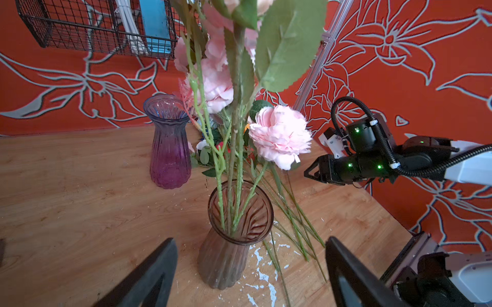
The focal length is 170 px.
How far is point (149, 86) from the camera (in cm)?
57.7
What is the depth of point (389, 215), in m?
0.637
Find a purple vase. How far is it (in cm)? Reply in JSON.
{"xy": [169, 143], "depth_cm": 39.3}
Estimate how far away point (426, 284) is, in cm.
36.6
